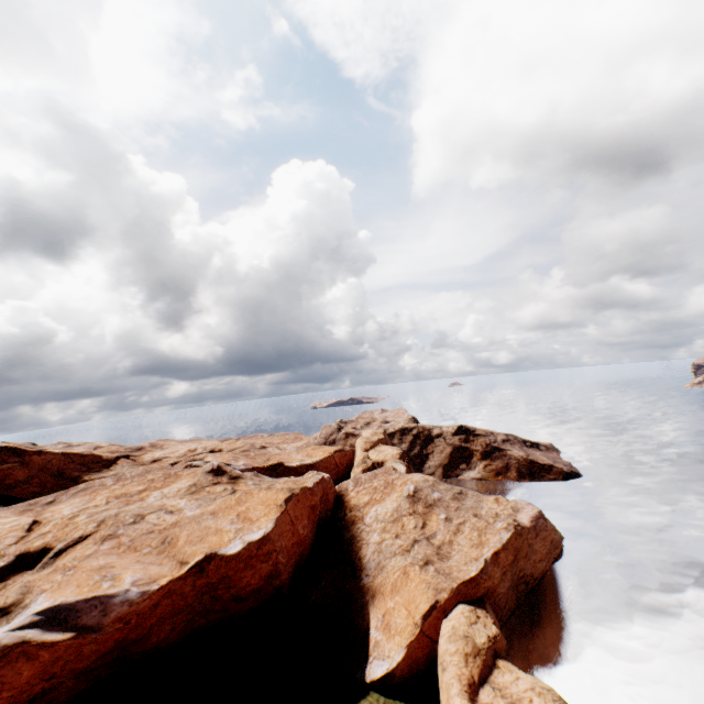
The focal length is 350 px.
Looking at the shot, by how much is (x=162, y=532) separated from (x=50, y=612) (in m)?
11.6

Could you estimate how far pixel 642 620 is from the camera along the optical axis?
96.0 ft

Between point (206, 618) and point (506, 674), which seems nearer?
point (506, 674)

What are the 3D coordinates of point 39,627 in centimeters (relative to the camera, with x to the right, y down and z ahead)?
(-1664, 1465, 1872)

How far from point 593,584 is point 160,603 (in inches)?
1508

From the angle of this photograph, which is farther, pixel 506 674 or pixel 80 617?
pixel 506 674

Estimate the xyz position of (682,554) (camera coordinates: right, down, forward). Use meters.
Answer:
(35.24, 21.64, 37.53)

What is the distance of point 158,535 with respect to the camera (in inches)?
1200

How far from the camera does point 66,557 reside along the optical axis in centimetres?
2717

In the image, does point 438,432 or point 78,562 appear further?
point 438,432

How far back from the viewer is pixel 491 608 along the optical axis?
28219 mm

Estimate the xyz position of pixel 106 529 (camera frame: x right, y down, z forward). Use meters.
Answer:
(-20.69, 14.95, 29.62)

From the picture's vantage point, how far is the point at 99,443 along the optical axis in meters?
79.9

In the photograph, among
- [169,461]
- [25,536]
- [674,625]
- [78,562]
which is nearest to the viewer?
[78,562]

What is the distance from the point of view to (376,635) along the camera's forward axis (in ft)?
87.5

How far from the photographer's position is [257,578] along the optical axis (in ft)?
93.0

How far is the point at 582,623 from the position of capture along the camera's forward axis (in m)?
29.7

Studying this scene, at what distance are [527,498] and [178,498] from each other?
167 ft

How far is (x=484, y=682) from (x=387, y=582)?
10.5m

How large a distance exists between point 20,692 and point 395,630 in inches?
862

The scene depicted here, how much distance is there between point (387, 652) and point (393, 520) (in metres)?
16.3

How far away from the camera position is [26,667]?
688 inches

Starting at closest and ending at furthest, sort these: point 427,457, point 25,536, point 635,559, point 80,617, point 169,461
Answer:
1. point 80,617
2. point 25,536
3. point 635,559
4. point 169,461
5. point 427,457
